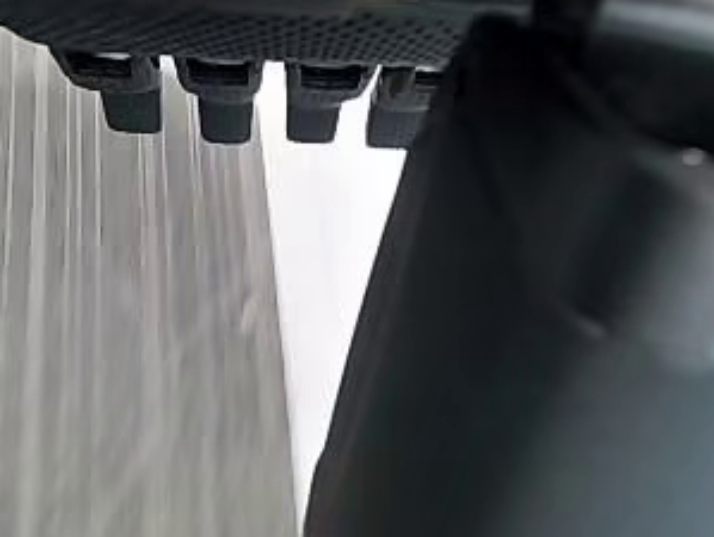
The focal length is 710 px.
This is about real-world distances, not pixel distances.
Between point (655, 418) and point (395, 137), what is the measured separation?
0.071 m

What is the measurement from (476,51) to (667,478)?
1.35 inches

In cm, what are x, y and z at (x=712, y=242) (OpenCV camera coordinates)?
(2.2, -0.2, 4.7)

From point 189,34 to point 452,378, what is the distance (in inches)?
1.76

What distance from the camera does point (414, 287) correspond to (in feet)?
0.202

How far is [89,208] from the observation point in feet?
2.283

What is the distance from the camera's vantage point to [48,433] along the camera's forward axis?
61.3 cm

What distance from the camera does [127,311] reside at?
690 mm

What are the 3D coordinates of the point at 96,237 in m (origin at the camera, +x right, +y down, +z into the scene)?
(-0.261, -0.031, 0.691)

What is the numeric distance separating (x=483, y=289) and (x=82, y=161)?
0.724 m

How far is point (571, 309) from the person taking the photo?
0.050 meters

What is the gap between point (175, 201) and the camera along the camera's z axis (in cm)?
76.0

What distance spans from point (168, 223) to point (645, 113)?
2.394 ft

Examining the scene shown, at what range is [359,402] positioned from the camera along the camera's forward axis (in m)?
0.069

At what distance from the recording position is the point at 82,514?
2.009 ft

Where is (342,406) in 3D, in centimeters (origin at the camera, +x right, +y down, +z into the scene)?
(-0.2, 1.4, 7.4)

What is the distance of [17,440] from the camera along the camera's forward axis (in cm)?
59.7
